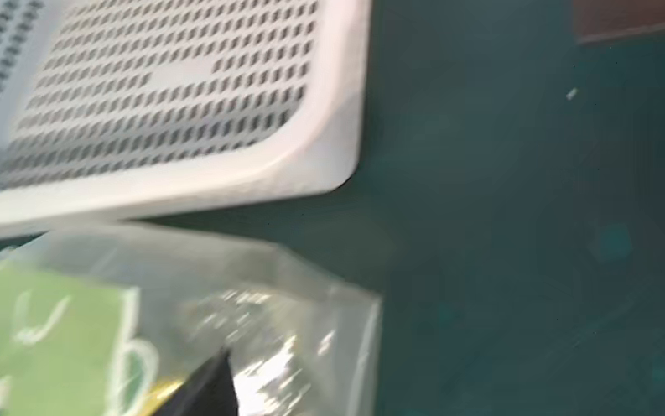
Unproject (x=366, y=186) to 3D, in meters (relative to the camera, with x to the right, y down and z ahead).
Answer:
(0.021, -0.013, 0.325)

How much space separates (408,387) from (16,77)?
37.6cm

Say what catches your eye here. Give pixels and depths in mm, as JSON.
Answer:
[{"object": "printed bag", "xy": [44, 388], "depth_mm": 268}]

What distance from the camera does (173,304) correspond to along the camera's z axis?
0.26m

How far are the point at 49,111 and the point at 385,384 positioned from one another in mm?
317

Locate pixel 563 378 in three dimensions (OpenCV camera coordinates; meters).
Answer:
(0.103, 0.069, 0.250)

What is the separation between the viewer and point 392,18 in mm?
362

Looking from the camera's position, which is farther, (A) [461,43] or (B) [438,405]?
(A) [461,43]

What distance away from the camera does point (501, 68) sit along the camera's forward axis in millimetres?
315

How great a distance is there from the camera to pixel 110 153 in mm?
408

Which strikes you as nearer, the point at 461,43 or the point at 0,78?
the point at 461,43

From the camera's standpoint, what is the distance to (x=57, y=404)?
0.863 ft

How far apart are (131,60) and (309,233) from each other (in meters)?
0.21

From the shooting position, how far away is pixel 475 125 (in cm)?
30.9

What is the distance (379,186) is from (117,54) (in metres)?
0.25

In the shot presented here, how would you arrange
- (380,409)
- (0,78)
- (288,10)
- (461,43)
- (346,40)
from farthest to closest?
(0,78), (288,10), (461,43), (380,409), (346,40)

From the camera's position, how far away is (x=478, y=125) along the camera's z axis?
1.012 feet

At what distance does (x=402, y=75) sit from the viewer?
0.34 metres
